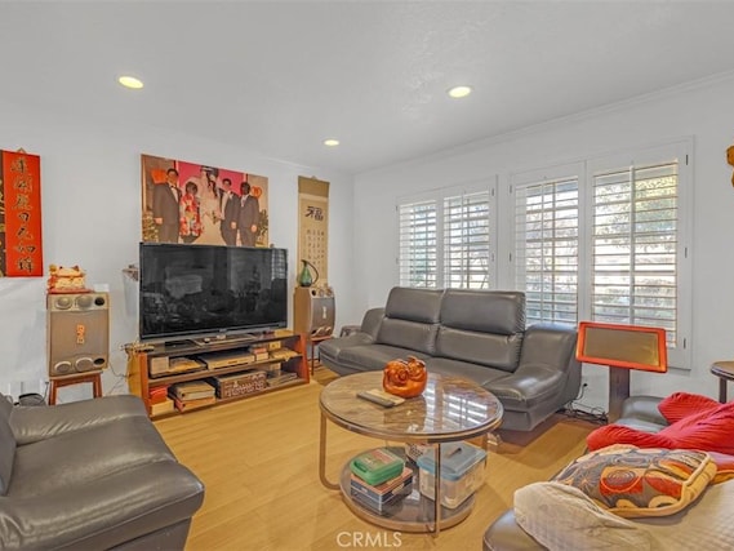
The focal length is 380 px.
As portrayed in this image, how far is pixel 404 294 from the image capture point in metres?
3.94

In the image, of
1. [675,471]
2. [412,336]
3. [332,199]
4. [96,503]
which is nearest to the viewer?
[675,471]

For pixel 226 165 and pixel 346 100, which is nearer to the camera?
pixel 346 100

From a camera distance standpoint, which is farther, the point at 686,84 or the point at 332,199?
the point at 332,199

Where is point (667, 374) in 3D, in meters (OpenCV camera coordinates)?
(2.16, 0.72, 2.83)

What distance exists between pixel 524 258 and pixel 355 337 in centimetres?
177

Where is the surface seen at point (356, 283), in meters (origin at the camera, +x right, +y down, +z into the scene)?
(-0.15, 0.10, 5.10)

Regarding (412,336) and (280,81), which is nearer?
(280,81)

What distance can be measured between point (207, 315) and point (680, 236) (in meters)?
3.73

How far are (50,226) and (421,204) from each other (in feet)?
11.4

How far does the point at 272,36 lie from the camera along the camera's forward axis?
2016 mm

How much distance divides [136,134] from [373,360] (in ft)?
9.41

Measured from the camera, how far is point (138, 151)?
129 inches

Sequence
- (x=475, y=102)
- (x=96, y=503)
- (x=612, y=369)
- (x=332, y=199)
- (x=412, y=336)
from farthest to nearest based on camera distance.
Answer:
1. (x=332, y=199)
2. (x=412, y=336)
3. (x=475, y=102)
4. (x=612, y=369)
5. (x=96, y=503)

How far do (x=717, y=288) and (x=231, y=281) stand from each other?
146 inches

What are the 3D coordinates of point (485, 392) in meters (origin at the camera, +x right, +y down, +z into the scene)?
(0.65, 0.65, 2.13)

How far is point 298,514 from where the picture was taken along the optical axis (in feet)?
6.03

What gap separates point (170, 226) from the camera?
3431 mm

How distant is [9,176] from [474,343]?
384 centimetres

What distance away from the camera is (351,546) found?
5.38 ft

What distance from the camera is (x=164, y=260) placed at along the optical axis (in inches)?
121

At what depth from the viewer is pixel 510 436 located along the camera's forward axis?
271cm

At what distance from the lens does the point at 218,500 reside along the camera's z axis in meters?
1.93
